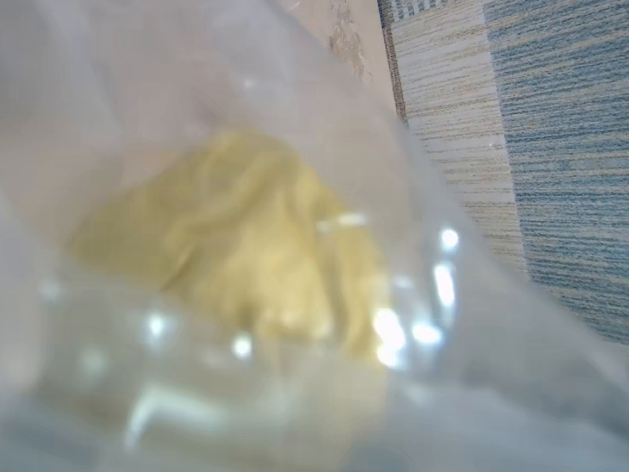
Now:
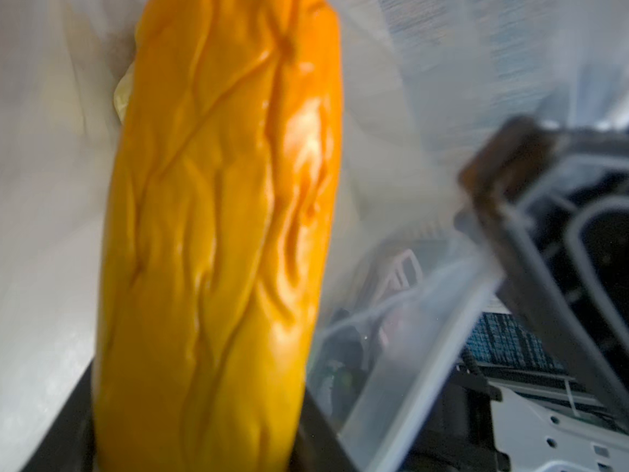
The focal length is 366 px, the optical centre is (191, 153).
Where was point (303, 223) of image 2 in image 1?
moved
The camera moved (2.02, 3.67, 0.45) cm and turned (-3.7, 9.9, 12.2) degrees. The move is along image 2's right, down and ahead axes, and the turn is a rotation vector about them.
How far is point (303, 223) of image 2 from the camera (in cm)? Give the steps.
Same point in image 1: it moved, so can't triangulate
Depth by eye ≈ 5.8 cm
